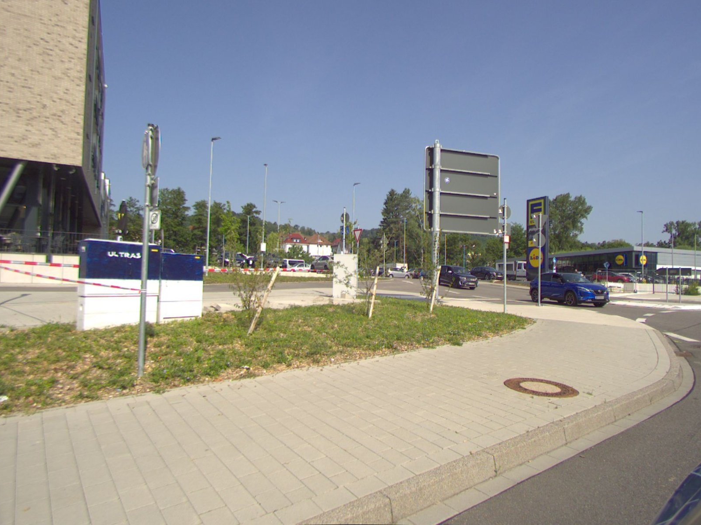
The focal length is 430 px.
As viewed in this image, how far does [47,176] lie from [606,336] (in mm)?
28353

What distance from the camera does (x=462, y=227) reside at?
15.7 m

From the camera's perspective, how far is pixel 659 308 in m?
19.7

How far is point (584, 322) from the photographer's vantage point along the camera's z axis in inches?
428

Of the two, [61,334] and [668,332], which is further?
[668,332]

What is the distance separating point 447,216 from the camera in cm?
1563

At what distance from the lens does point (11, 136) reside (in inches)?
782

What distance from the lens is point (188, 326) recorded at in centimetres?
722

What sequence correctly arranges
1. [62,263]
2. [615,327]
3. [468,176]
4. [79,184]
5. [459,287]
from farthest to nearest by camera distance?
[459,287] > [79,184] > [468,176] > [615,327] > [62,263]

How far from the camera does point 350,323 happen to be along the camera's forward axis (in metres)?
8.41

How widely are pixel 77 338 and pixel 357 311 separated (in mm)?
5764

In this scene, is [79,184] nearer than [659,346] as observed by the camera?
No

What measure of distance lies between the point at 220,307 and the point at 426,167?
9126 mm

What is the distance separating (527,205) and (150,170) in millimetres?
43341

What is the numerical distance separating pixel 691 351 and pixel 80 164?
2420 cm

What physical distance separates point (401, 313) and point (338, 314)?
167cm

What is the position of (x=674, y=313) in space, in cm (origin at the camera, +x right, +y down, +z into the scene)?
(1258, 192, 1676)

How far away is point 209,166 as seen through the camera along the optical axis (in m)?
25.9

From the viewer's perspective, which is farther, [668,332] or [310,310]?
[668,332]

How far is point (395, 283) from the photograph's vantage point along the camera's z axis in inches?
1238

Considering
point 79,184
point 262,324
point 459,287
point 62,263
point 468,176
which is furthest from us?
point 459,287

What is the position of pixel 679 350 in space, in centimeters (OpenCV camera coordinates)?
(635, 163, 834)

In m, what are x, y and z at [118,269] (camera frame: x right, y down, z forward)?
(-3.70, 0.10, 7.02)
